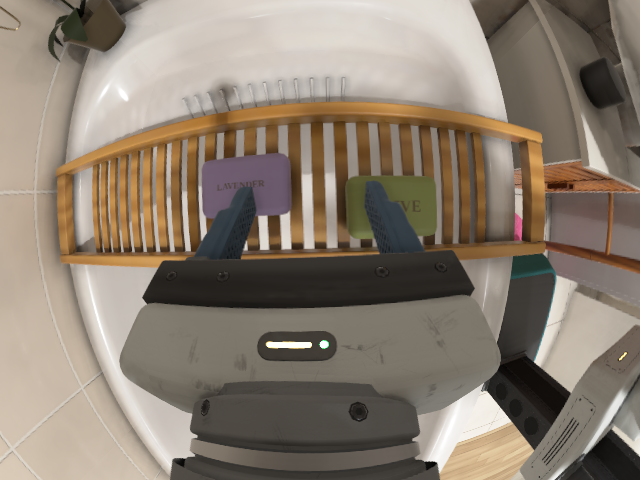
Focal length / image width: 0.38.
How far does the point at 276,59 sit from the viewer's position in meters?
0.27

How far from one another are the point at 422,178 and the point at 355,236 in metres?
0.08

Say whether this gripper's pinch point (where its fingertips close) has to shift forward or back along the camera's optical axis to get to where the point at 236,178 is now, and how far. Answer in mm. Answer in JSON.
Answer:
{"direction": "forward", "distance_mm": 31}

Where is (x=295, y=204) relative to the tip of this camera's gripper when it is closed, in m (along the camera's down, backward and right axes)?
(-0.003, -0.060, -0.015)

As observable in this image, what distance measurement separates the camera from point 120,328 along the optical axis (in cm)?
30.2

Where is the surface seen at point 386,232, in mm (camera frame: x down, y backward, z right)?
(-4, -112, 32)

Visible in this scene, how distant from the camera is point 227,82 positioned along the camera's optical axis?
298 mm

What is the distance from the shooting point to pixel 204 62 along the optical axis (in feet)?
0.85

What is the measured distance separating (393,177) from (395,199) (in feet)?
0.06

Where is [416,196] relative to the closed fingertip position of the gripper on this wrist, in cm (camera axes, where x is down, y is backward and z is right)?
(-0.7, -3.1, 8.9)

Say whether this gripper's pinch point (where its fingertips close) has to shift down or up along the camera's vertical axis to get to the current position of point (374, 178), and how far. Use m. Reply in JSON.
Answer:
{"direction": "up", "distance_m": 0.021}

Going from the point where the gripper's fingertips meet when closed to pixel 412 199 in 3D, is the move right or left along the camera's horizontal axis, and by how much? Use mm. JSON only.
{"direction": "right", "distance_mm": 85}

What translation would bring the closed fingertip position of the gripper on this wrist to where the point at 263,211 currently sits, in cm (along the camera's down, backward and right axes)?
(0.6, -3.6, -4.0)

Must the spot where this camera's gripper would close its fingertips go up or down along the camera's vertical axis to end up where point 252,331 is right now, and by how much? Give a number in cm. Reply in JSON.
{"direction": "down", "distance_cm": 5.3}

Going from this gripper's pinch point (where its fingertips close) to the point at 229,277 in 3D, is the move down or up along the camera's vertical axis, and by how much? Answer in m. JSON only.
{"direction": "down", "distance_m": 0.042}

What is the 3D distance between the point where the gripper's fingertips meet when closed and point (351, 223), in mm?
53

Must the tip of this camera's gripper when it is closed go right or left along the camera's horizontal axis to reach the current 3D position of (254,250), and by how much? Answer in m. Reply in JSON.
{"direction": "left", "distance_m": 0.056}

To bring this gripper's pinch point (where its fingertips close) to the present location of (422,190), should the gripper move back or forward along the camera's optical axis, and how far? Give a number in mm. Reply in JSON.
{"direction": "forward", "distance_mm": 30}

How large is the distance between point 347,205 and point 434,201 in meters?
0.08

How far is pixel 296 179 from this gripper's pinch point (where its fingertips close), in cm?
6.4
